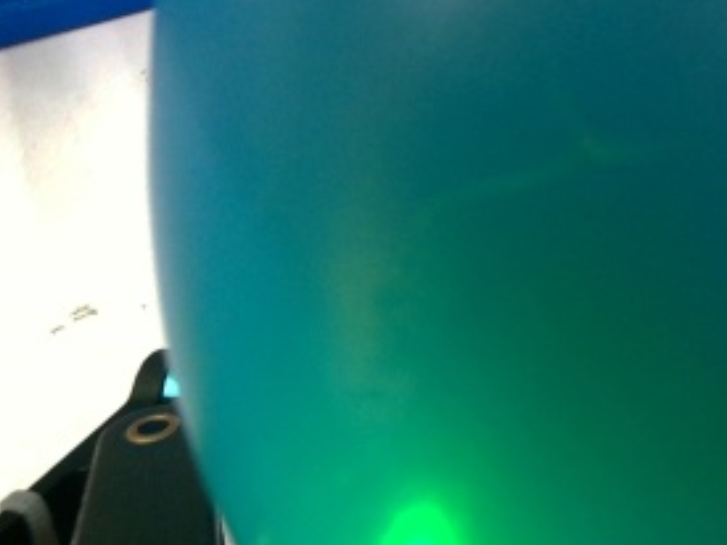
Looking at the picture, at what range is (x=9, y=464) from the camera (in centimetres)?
18.3

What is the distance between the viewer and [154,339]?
0.671 feet

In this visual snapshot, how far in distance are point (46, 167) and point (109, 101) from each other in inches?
1.84

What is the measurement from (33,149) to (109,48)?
0.08 m

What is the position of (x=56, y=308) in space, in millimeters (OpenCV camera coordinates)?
(-108, 13, 216)

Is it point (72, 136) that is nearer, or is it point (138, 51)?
point (72, 136)

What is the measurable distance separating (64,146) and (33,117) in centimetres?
3.0

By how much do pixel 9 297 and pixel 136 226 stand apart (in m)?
0.05

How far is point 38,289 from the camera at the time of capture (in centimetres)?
22.2

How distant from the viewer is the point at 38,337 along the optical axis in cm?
20.9

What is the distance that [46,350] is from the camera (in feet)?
0.68

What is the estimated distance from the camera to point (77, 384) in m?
0.20

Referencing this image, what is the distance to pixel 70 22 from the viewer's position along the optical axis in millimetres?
323

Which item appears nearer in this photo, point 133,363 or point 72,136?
point 133,363

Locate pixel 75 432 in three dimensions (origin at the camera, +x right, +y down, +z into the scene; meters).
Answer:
(-0.088, 0.050, 0.187)

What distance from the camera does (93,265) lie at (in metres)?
0.23

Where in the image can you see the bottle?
(553, 252)

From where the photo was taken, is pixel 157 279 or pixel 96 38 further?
pixel 96 38
